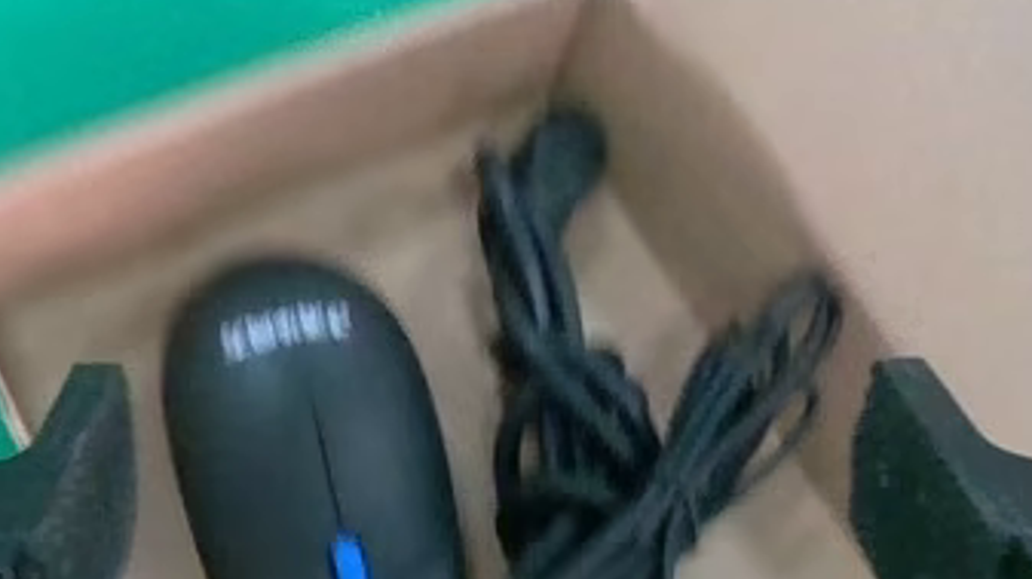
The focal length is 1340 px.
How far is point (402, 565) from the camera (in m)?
0.305
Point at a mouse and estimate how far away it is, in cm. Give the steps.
Pixel: (316, 473)
Endpoints: (187, 516), (443, 443)
Apparent size = √((443 - 187)² + (516 - 443)²) = 266 px
Actual size ≈ 6.2 cm
Depth = focal length · actual size / apparent size = 1340 · 6.2 / 266 = 31.2 cm
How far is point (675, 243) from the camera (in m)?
0.353
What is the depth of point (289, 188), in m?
0.346
